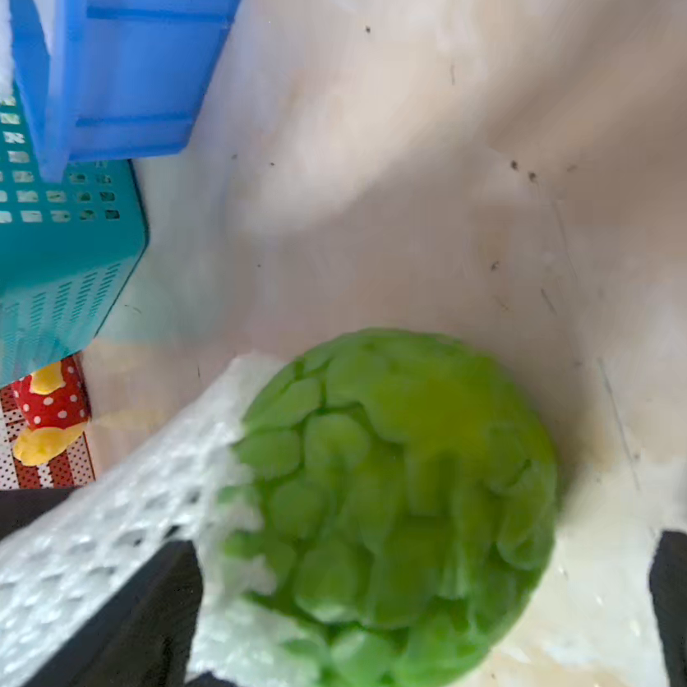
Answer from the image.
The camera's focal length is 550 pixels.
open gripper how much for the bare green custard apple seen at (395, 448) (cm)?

6.2 centimetres

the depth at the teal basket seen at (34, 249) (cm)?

29.2 centimetres

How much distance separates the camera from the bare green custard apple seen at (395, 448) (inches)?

4.0 inches

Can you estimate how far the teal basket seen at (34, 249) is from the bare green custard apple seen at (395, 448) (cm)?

27.7 centimetres

